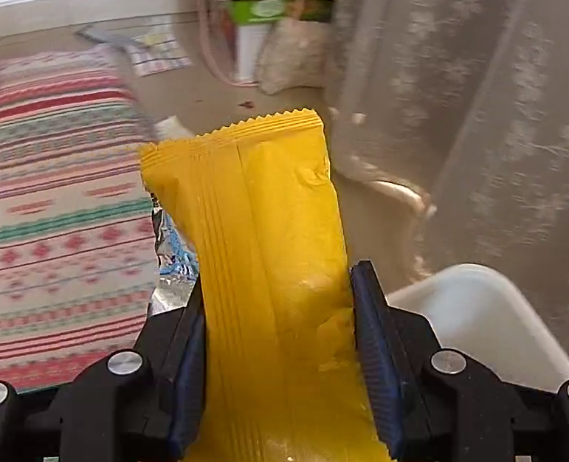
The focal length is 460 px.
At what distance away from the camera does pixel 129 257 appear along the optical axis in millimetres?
312

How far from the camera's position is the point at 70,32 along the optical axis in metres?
0.983

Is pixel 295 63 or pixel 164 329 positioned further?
pixel 295 63

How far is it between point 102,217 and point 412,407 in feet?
1.007

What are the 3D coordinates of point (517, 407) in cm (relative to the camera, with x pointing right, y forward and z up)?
(4.3, 7.2, -3.4)

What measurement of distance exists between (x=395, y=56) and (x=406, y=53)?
0.66 inches

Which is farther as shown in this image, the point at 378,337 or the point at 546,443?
the point at 378,337

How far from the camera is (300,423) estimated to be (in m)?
0.107

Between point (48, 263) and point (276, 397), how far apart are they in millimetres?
255

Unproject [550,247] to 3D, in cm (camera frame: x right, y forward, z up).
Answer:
(28.1, 42.4, -2.6)

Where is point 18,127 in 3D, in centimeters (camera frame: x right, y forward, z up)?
(-25.9, 38.0, 9.2)

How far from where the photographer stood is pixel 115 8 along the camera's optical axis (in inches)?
39.83

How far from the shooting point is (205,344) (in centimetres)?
10.5

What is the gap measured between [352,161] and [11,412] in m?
0.678

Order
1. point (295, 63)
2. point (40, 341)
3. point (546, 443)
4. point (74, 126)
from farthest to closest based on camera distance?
point (295, 63) > point (74, 126) > point (40, 341) > point (546, 443)

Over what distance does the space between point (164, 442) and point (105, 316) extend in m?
0.235

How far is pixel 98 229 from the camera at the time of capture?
324 millimetres

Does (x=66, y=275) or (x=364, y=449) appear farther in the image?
(x=66, y=275)

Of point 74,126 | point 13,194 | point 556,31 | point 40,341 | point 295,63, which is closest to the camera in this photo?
point 40,341

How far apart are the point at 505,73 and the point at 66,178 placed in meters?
0.399

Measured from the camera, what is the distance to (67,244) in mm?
311

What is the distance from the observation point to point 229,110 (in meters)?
0.841

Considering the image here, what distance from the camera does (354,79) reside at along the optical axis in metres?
0.609
